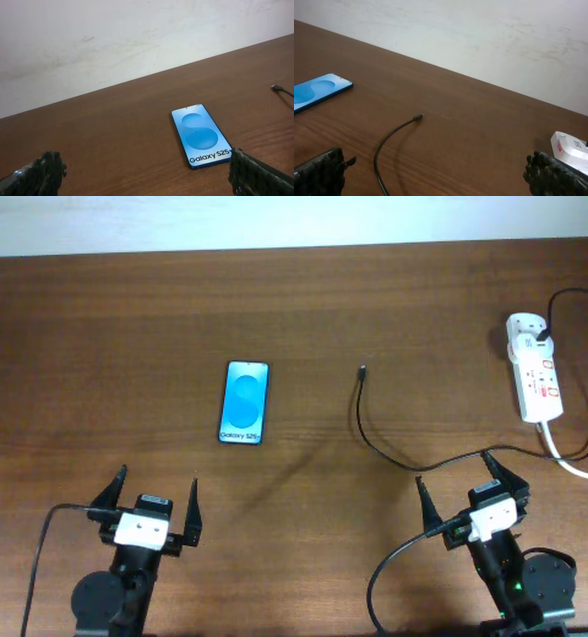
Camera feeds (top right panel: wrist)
[INFO] the phone seen at [305, 95] depth value: 37.3 centimetres
[INFO] the phone seen at [305, 95] side relative to gripper (left/right): Left
